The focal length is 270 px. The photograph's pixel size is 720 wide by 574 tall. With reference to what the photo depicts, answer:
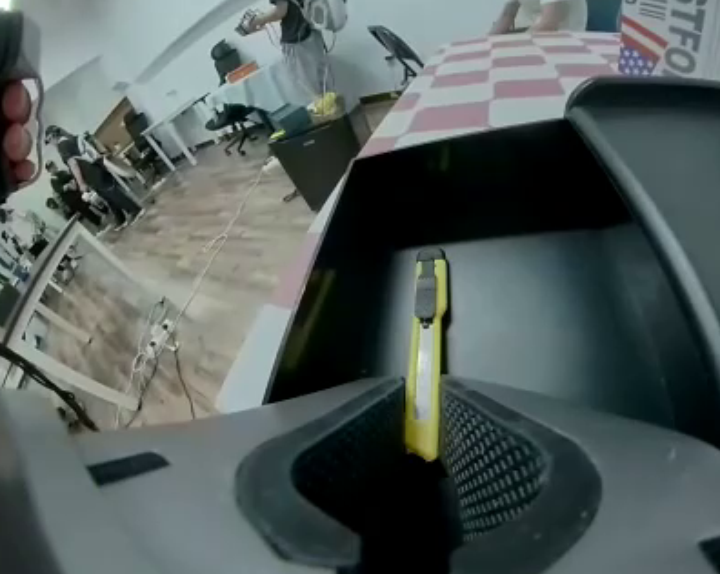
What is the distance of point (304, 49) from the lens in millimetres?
1537

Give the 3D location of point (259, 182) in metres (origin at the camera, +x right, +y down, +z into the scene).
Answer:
(-0.877, -0.850, 2.213)

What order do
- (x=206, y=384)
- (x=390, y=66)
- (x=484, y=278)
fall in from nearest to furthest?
1. (x=484, y=278)
2. (x=206, y=384)
3. (x=390, y=66)

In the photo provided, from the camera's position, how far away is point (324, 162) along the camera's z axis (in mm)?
1334

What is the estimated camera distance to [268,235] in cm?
169.1

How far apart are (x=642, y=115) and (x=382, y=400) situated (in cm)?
16.9

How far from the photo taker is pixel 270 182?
2.128 metres

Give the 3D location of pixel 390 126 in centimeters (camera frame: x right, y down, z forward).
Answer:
(2.9, -18.7, 28.4)

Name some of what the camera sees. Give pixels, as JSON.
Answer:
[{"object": "utility knife", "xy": [424, 346]}]

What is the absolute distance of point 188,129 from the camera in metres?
3.544

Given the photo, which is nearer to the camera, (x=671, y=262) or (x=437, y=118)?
(x=671, y=262)

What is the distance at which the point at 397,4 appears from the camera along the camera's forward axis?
1.523 m

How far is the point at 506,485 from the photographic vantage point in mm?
63

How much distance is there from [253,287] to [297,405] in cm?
147.8

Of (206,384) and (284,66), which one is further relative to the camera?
(284,66)

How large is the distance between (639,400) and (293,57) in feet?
7.732

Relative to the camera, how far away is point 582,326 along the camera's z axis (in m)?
0.108

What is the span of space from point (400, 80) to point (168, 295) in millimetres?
2623
